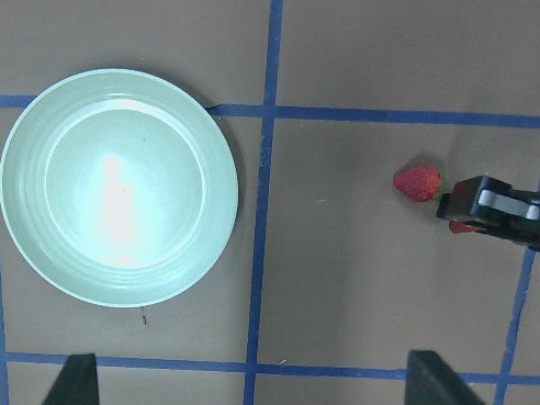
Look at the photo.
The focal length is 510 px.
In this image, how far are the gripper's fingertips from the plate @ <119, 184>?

About 30.7 centimeters.

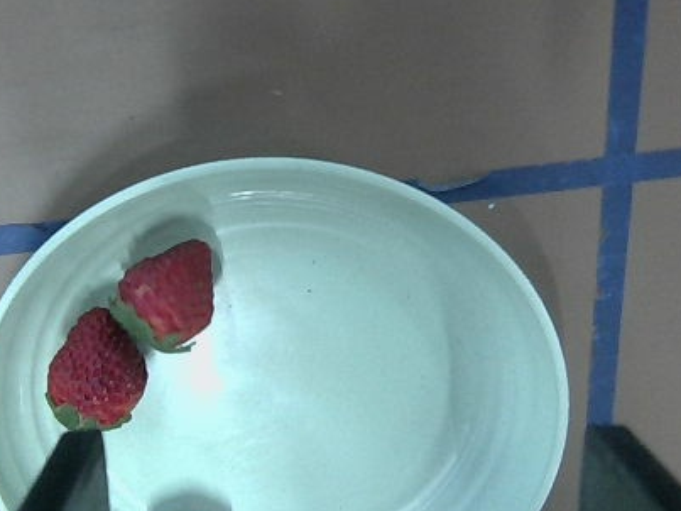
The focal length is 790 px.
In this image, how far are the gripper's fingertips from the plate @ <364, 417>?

About 12.7 centimeters.

